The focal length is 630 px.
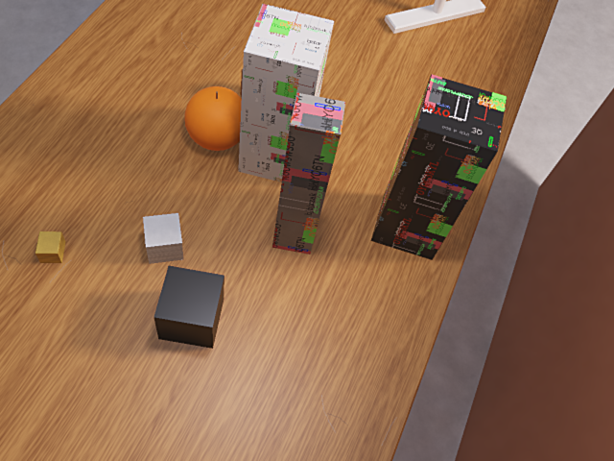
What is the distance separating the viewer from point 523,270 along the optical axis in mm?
1506

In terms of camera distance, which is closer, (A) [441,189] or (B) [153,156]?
(A) [441,189]

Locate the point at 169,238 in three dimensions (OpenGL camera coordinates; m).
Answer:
(-0.145, -0.008, -0.665)

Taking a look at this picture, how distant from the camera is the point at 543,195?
165.7cm

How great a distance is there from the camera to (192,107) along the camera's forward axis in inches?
28.82

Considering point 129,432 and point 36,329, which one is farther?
point 36,329

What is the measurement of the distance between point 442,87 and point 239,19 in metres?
0.42

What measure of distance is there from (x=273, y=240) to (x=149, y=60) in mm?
327

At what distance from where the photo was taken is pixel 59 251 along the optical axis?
0.66 m

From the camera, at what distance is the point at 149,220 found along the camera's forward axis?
67.3cm

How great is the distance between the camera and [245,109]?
671 mm

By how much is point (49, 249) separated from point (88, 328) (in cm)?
9.5

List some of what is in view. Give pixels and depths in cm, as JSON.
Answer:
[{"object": "cube", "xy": [190, 306], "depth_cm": 60.8}, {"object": "box", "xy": [275, 83], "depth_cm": 62.8}, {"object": "block", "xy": [163, 238], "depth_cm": 66.4}]

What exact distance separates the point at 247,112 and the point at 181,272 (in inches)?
7.23

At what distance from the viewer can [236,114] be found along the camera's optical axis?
0.73m

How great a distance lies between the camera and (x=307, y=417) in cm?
62.3

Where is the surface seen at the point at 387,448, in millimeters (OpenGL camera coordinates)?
(78, -211, -617)
